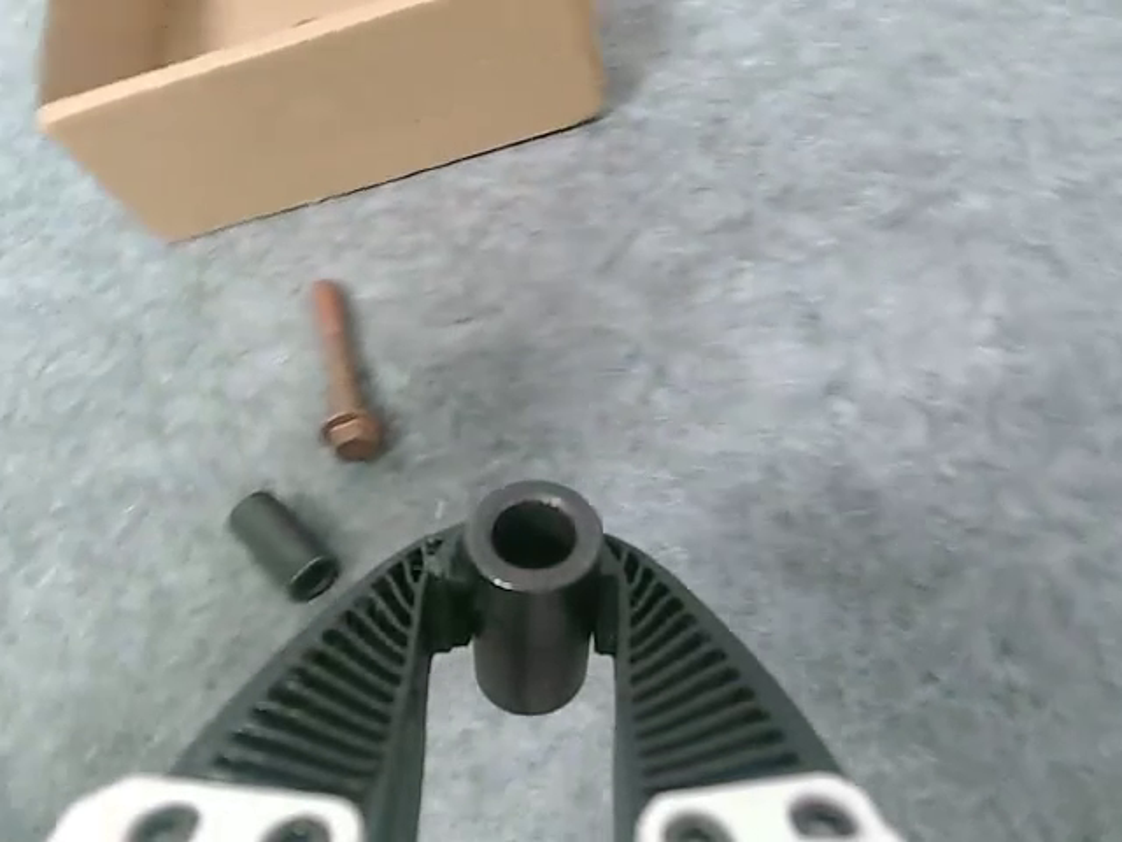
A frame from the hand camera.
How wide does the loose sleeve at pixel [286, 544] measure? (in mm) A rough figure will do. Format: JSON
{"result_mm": 18}

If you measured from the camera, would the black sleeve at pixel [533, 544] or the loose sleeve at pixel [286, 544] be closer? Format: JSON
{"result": "black sleeve"}

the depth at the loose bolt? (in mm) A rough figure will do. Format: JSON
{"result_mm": 265}

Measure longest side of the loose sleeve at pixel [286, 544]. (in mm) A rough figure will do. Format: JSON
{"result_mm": 38}

